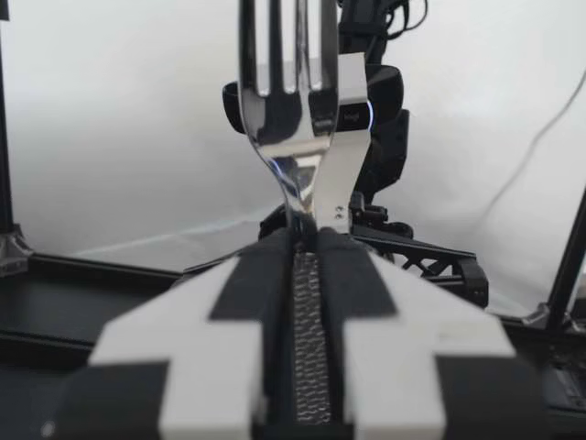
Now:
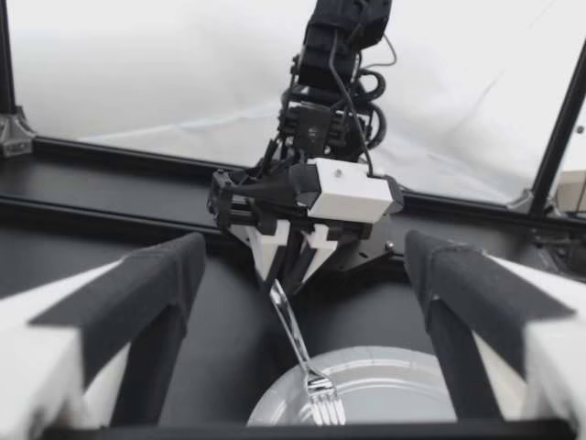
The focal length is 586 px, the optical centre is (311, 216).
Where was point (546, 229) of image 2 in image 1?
[565, 345]
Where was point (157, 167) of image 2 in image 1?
[157, 284]
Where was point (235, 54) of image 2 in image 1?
[238, 161]
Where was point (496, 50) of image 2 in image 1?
[504, 159]
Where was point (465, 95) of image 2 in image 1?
[474, 202]
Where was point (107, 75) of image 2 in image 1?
[108, 187]
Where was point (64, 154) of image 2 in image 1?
[61, 272]
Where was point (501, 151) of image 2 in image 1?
[513, 259]
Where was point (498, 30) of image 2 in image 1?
[505, 140]
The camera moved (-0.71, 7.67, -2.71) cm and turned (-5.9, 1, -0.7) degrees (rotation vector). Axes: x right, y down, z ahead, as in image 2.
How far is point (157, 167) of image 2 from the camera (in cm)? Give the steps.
Same point in image 1: (157, 284)
Lens distortion: small
Corrected for the turn = (157, 284) rotated by (5.9, -1, 0.7) degrees = (147, 222)
Parallax in y = 222 - 167 = 55 px
Pixels from centre = 222 - 216 = 6 px
Depth = (focal length * move down - pixels from centre * move ahead) / parallax = (586 * 7.67 - 6 * (-2.71)) / 55 = (4494.62 - (-16.26)) / 55 = 4510.88 / 55 = 82.0 cm
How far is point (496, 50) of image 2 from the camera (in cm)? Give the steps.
Same point in image 1: (504, 159)
Lens distortion: small
Corrected for the turn = (504, 159) rotated by (5.9, -1, 0.7) degrees = (497, 100)
Parallax in y = 100 - 50 = 50 px
Pixels from centre = 100 - 216 = -116 px
Depth = (focal length * move down - pixels from centre * move ahead) / parallax = (586 * 7.67 - (-116) * (-2.71)) / 50 = (4494.62 - 314.36) / 50 = 4180.26 / 50 = 83.6 cm
